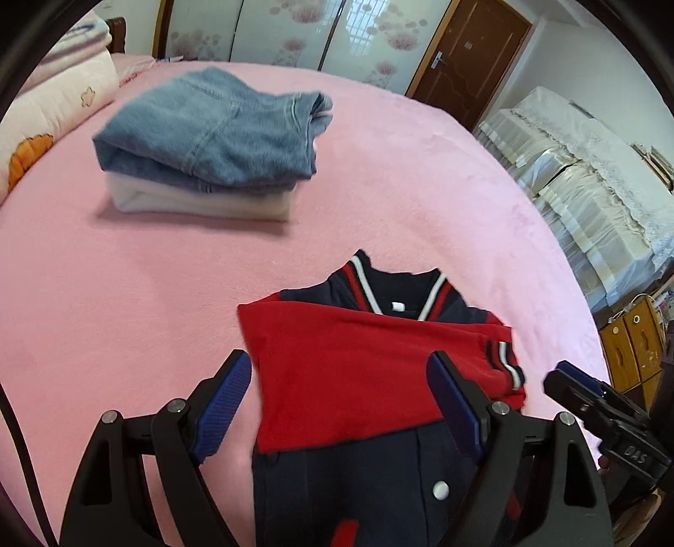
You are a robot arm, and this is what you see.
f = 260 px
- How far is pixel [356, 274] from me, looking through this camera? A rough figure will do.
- around 25 centimeters
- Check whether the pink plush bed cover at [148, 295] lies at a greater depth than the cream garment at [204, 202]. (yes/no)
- no
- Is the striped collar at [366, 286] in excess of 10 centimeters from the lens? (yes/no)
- yes
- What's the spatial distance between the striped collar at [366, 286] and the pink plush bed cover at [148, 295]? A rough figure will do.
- around 21 centimeters
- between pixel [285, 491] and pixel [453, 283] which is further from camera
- pixel [453, 283]
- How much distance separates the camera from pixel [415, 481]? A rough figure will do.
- around 17 centimeters
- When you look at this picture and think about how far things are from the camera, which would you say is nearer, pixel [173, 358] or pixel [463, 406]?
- pixel [463, 406]
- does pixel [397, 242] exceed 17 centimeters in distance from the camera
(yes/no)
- yes
